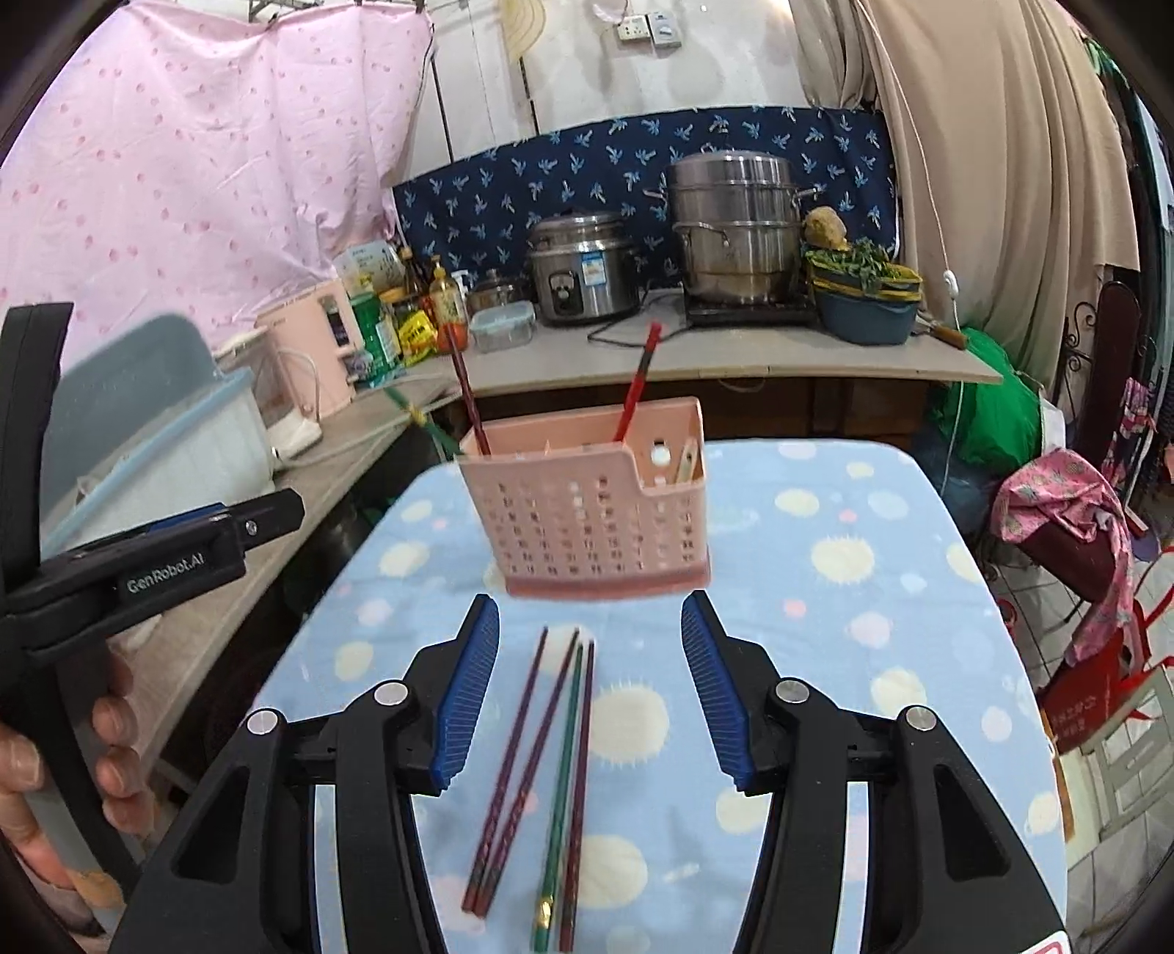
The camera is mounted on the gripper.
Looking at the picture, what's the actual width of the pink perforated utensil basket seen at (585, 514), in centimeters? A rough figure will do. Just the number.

18

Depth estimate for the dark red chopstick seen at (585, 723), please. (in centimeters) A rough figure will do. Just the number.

29

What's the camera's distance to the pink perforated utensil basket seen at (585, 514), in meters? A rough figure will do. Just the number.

0.34

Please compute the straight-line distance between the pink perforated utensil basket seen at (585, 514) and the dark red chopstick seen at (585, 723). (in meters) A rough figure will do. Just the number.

0.15

